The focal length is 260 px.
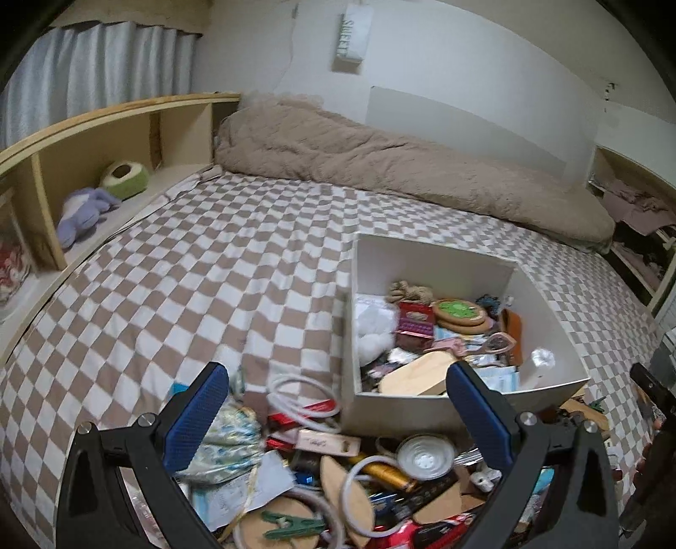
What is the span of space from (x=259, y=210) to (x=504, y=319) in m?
0.594

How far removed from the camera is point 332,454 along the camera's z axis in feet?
0.641

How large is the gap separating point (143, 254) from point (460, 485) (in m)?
0.616

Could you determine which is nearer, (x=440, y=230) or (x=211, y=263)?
(x=211, y=263)

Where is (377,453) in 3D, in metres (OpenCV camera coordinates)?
(0.041, 0.161, 0.214)

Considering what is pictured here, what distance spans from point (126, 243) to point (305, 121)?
70.7cm

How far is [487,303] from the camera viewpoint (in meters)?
0.408

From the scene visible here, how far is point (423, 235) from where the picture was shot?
636 millimetres

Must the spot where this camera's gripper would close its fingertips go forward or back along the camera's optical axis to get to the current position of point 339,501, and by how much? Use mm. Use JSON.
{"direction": "forward", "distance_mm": 31}

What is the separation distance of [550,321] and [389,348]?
254mm

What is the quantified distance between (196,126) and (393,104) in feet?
2.685

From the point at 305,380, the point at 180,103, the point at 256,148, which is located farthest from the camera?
the point at 256,148

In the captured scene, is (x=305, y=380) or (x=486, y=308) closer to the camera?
(x=305, y=380)

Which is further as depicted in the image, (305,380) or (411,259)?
(411,259)

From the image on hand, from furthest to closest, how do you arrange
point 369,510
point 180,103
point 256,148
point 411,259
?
point 256,148
point 180,103
point 411,259
point 369,510

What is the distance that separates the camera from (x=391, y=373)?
26.5 centimetres

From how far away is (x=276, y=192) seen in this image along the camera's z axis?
2.388ft

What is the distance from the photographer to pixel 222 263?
0.443 m

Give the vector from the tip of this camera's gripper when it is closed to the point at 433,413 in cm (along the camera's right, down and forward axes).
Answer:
(8.6, 7.4, 6.5)

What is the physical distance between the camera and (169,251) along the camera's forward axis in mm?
435

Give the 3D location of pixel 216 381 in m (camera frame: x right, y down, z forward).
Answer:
(-0.049, 0.038, 0.095)

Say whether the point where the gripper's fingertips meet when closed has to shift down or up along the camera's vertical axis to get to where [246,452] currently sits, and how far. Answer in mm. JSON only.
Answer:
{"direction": "down", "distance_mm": 103}

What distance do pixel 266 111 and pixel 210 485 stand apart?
1.028 m

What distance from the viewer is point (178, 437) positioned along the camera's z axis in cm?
6.1

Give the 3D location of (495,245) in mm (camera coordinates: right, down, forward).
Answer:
(493, -135, 680)

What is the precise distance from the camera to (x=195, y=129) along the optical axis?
2.361 feet

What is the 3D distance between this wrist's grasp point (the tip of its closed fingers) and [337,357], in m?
0.211
